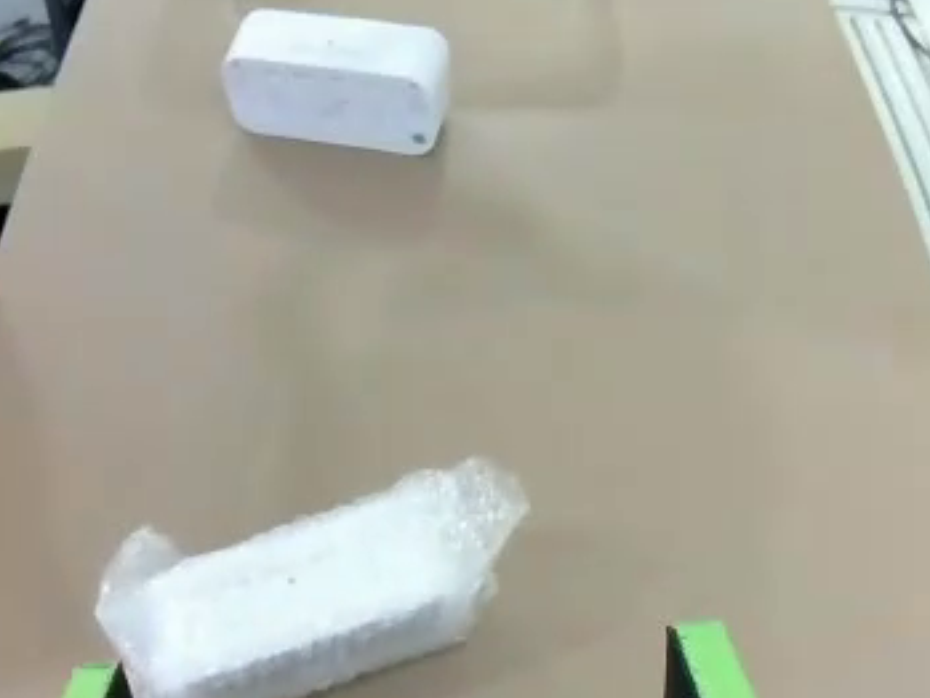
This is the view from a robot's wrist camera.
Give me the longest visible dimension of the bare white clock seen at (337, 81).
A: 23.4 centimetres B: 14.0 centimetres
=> B
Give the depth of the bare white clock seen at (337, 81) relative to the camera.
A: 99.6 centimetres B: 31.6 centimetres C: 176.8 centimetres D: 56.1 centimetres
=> D
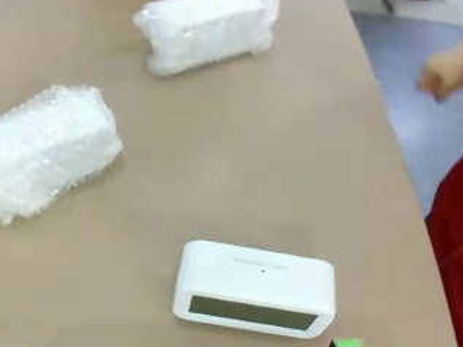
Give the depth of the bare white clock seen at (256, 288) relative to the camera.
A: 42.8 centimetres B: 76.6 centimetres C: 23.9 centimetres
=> A
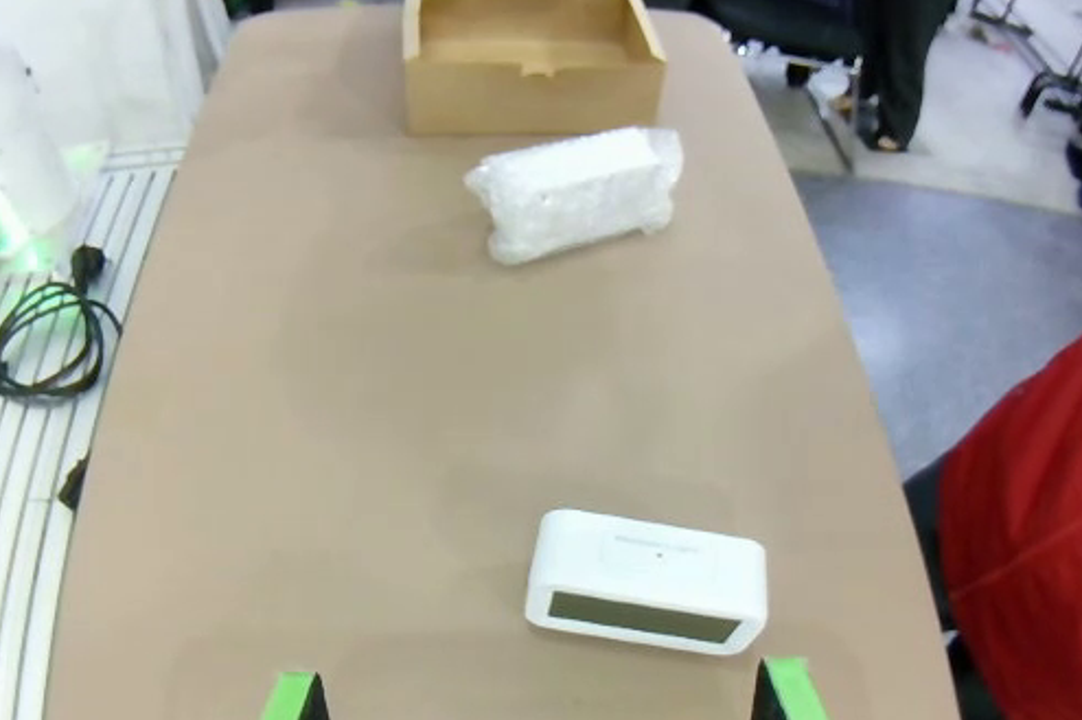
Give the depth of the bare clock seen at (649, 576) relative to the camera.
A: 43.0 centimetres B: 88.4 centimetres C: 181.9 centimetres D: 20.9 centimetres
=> A
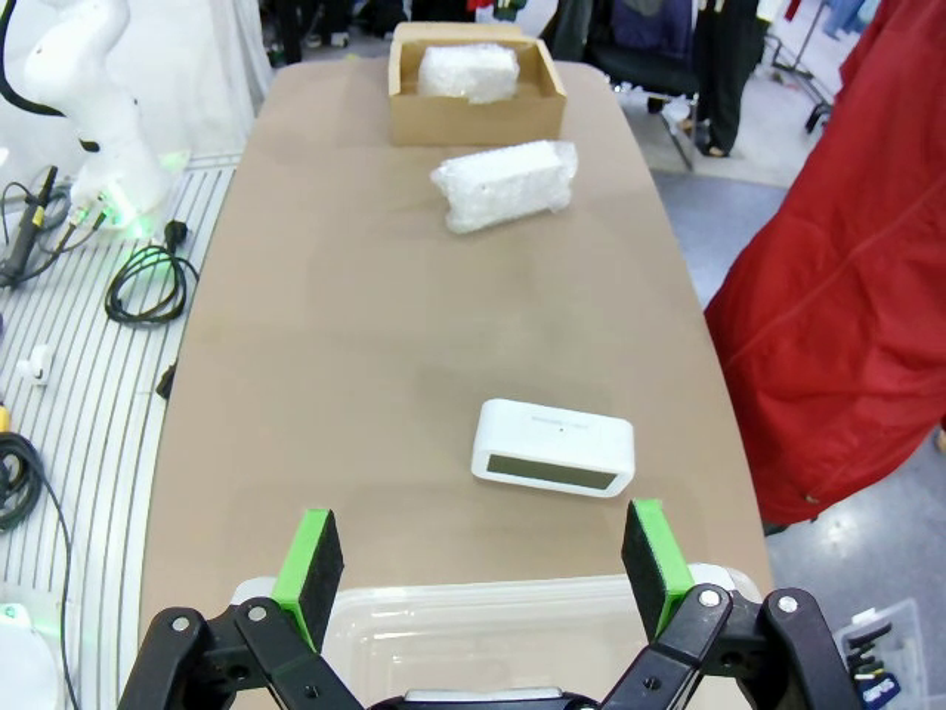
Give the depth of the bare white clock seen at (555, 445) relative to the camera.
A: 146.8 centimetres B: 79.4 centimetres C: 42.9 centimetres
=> C
